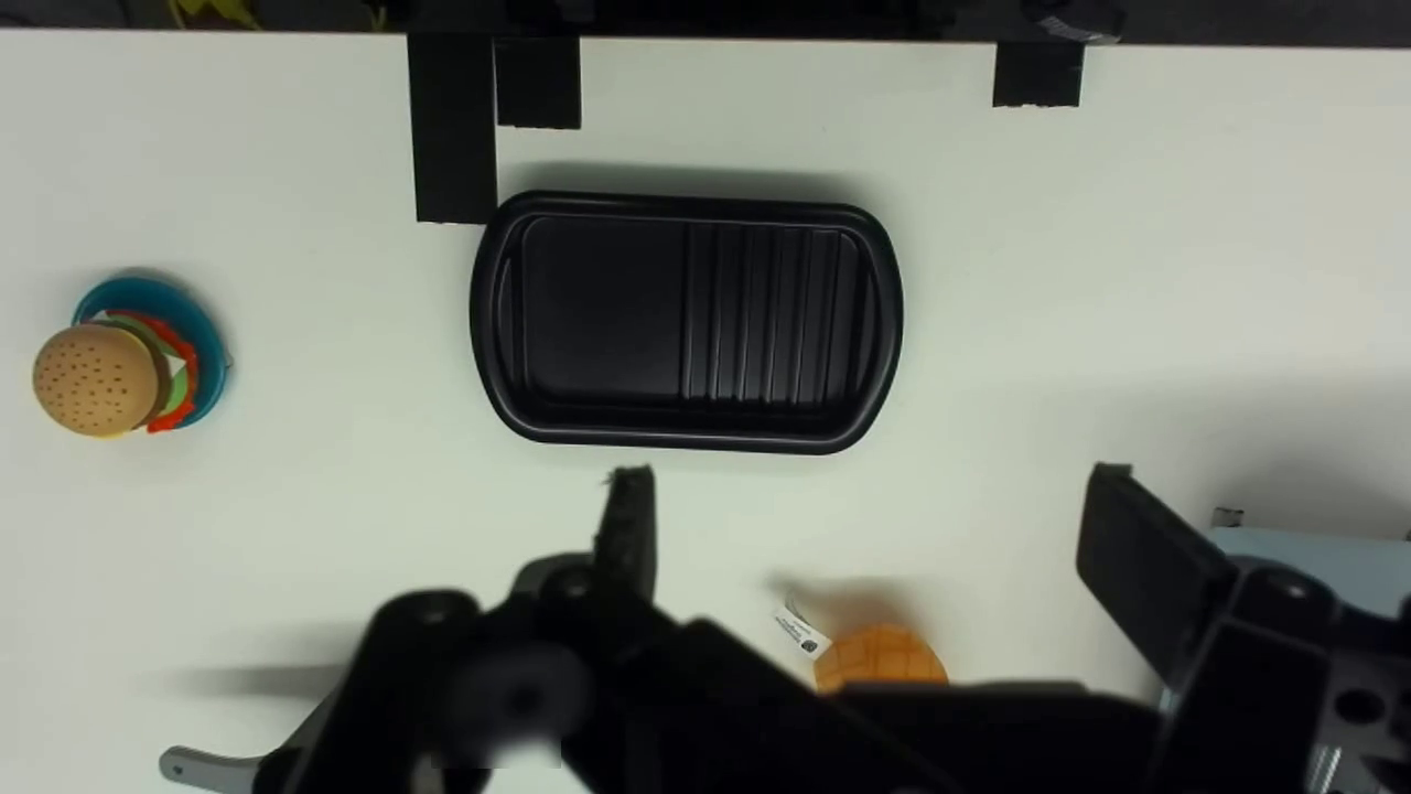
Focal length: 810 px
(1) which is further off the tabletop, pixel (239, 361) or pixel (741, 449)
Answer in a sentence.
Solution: Pixel (741, 449) is higher.
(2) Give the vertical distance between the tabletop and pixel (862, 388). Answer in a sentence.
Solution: It's 1.8 cm up.
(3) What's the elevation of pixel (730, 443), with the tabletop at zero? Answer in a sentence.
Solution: Its height is 2.6 cm.
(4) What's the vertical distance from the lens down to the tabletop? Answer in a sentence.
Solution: It's 50.3 cm up.
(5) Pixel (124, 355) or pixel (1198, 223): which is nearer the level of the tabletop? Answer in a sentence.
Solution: Pixel (1198, 223) is lower.
